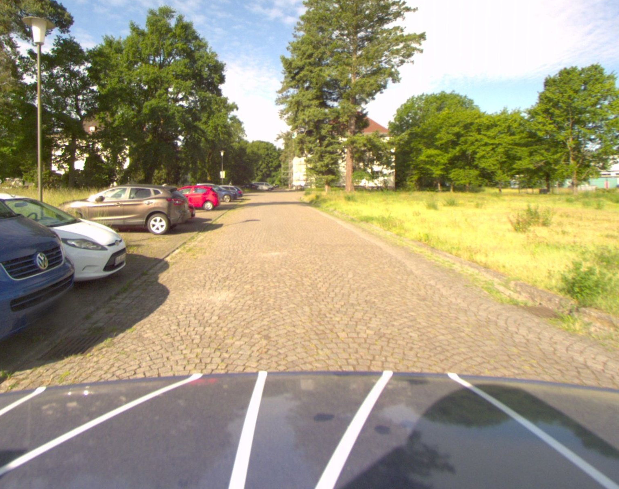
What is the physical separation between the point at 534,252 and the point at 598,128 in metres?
31.5

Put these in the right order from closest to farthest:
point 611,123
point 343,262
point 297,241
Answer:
point 343,262 < point 297,241 < point 611,123

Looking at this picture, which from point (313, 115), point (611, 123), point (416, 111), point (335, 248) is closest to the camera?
point (335, 248)

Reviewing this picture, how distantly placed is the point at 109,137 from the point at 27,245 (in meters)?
40.5

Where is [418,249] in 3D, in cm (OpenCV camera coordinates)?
(267, 7, 983)

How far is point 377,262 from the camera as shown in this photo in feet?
28.0

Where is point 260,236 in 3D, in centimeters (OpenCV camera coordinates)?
(-161, -27, 1156)

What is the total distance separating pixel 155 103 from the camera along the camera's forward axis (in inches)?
1771

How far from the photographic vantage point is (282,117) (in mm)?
46946

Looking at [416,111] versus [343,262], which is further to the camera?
[416,111]

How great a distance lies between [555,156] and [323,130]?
21.6 metres

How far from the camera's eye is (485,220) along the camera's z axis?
54.9ft

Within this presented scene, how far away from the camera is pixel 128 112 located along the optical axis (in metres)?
46.4

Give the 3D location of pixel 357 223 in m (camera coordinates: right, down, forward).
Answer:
(1.90, -0.90, 15.80)

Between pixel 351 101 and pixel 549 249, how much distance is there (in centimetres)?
3550

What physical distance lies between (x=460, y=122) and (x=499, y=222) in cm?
3592

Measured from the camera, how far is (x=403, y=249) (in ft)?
33.6

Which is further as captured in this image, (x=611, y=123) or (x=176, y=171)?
(x=176, y=171)

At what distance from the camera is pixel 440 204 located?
25.9 meters

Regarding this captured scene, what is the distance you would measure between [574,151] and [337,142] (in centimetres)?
2190

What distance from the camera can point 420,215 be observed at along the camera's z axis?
18322 millimetres

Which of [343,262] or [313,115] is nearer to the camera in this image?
[343,262]

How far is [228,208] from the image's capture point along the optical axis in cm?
2343
